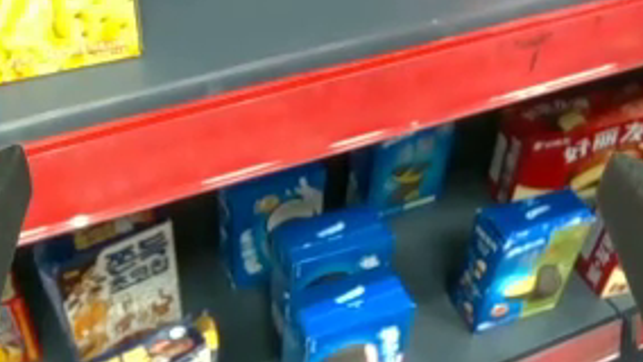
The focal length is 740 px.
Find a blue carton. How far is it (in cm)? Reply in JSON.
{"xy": [530, 231], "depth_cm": 64.5}
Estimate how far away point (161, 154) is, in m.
0.31
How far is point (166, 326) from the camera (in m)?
0.55
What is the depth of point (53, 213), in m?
0.30
